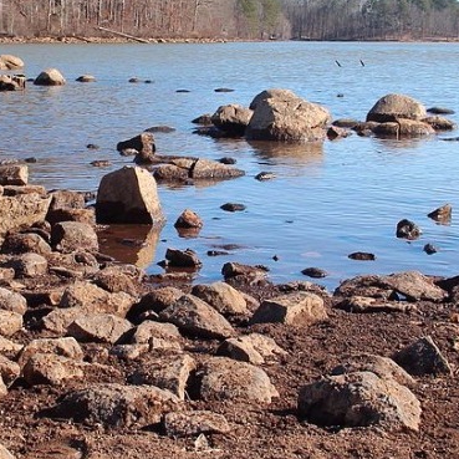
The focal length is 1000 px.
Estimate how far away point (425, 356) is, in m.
6.609
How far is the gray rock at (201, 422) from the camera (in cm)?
518.0
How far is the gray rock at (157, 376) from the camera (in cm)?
590.2
